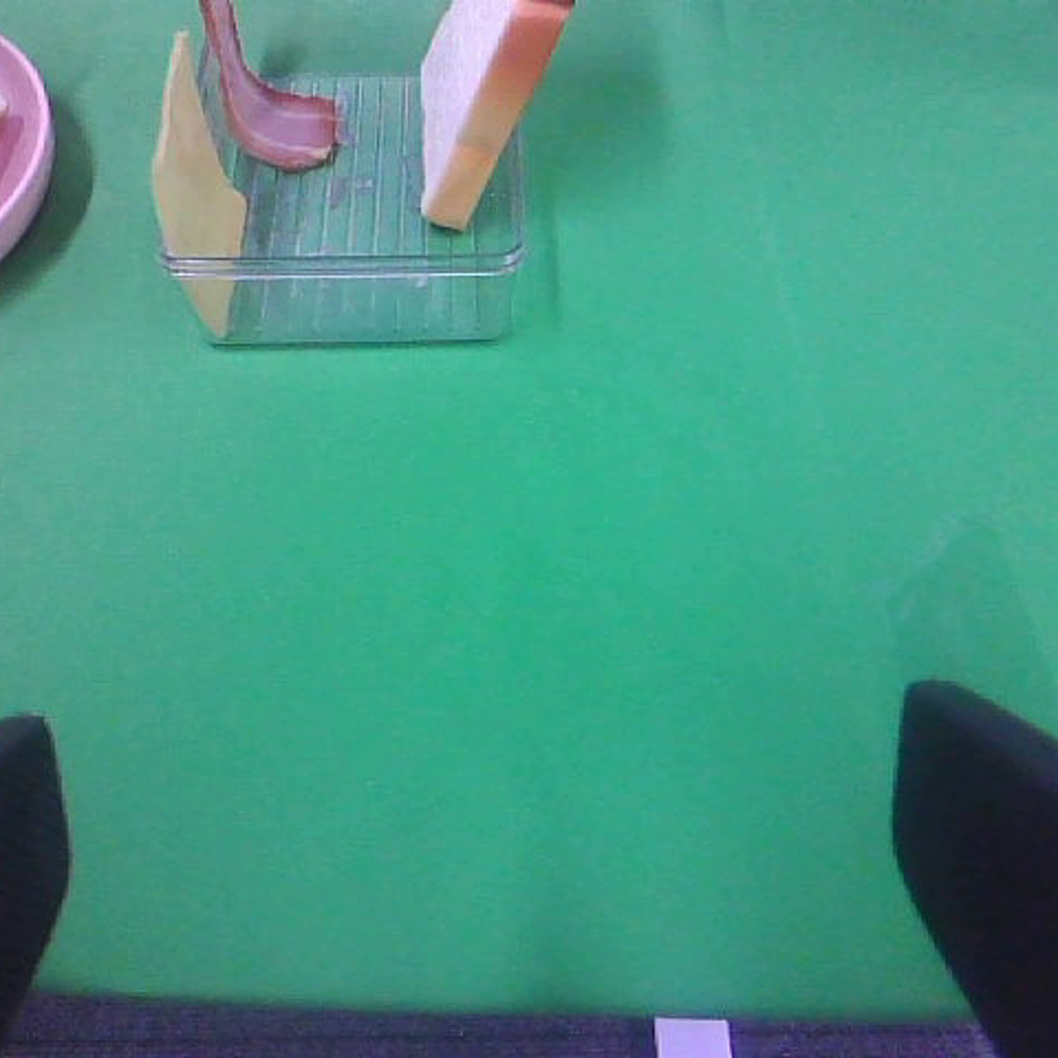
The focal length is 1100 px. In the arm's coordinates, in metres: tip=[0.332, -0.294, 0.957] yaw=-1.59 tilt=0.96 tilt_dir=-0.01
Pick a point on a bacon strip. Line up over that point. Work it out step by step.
Bacon strip: pixel (289, 131)
Going straight down, the gripper lands at: (457, 1054)
Gap right in the image ≈ -0.072 m
Gap up in the image ≈ 0.375 m
Image right, in the arm's axes = (cos(yaw), sin(yaw)) = (cos(-1.59), sin(-1.59)) = (-0.019, -1.000)
Image up, in the arm's axes = (-sin(yaw), cos(yaw)) = (1.000, -0.019)
Move = gap right · image right + gap up · image up = -0.072 · (-0.019, -1.000) + 0.375 · (1.000, -0.019) = (0.376, 0.065) m
New position = tip + move = (0.332, -0.294) + (0.376, 0.065) = (0.708, -0.229) m
Distance to move = √(0.376² + 0.065²) = 0.382 m
Lined up before moving (within 0.02 m)? 0.382 ≥ 0.02, so no
